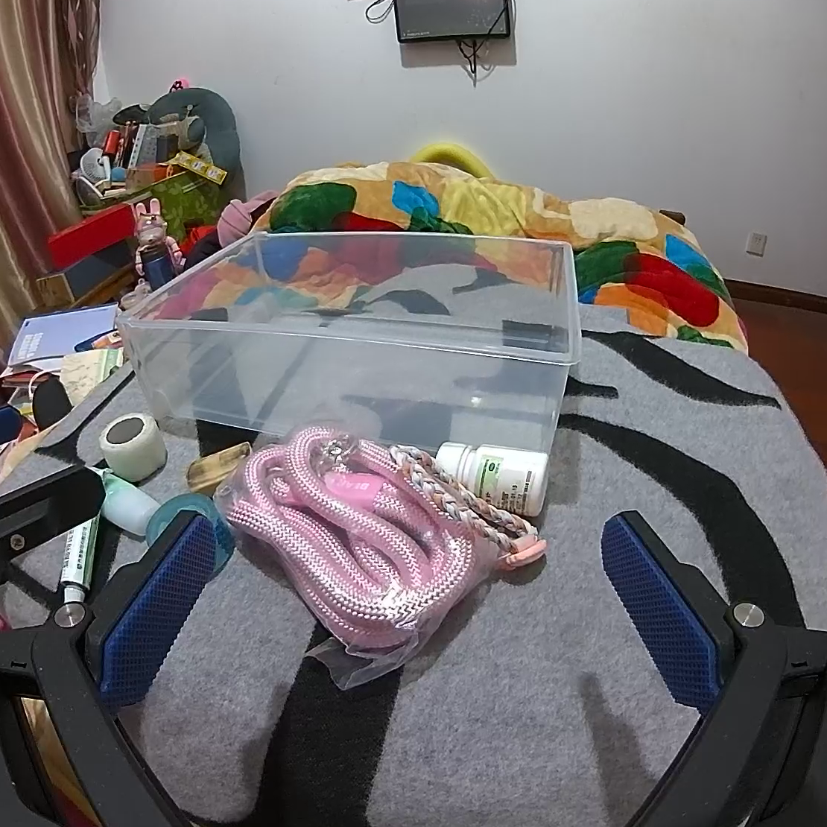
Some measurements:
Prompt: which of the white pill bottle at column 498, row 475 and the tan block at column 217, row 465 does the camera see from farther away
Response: The tan block is further away.

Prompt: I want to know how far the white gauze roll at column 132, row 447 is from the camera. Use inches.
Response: Looks like 8.8in.

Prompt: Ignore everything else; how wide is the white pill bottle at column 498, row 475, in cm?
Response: Close to 2.3cm.

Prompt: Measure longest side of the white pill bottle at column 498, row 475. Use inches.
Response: Probably 1.7in.

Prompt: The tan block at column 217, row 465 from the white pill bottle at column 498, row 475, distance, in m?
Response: Somewhere around 0.144m.

